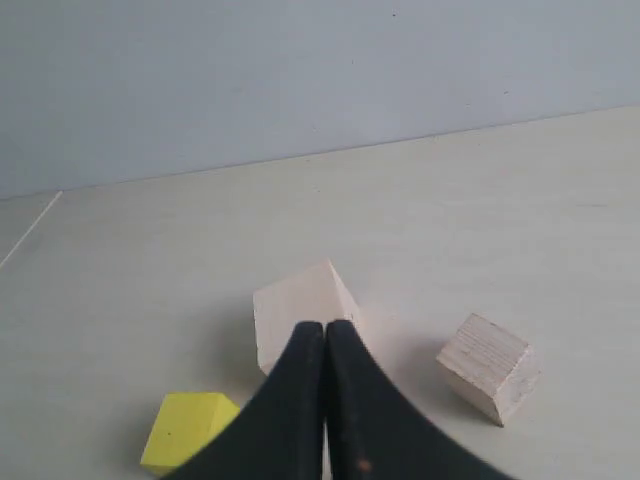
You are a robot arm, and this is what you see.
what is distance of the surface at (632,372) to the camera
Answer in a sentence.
The estimated depth of the surface at (632,372) from the camera is 35.8 cm.

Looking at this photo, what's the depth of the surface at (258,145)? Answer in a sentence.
Relative to the camera, the surface at (258,145) sits at a depth of 75.2 cm.

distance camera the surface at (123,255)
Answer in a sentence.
As far as I can tell, the surface at (123,255) is 75.2 cm from the camera.

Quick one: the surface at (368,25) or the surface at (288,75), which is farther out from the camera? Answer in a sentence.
When the surface at (288,75) and the surface at (368,25) are compared by camera distance, the farther is the surface at (288,75).

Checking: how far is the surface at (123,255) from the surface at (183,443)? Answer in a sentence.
The distance of the surface at (123,255) from the surface at (183,443) is about 41.5 cm.

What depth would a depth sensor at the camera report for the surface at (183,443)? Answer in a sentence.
The camera is separated from the surface at (183,443) by 40.4 cm.

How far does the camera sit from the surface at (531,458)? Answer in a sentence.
The camera is separated from the surface at (531,458) by 34.9 cm.

